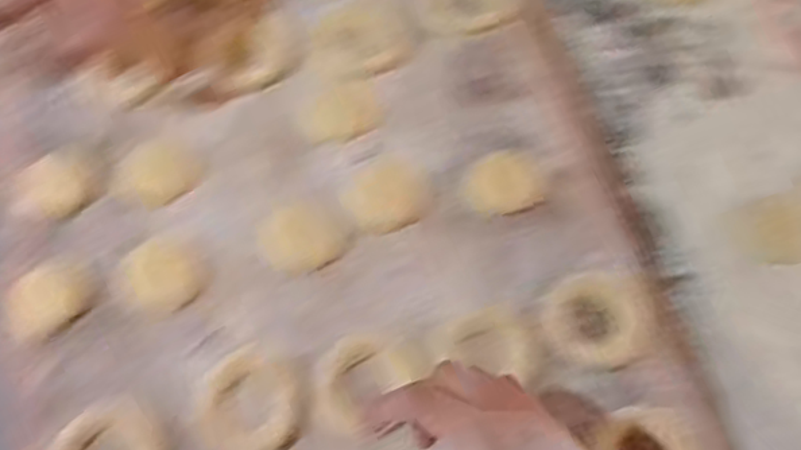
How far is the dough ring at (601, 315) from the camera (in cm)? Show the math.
Edges: (539, 320), (650, 320)
Actual span ≈ 7.5 cm
Span in the image = 650 - 539 = 111 px
Focal length ≈ 830 px
Depth = focal length · actual span / span in the image = 830 · 7.5 / 111 = 56.1 cm
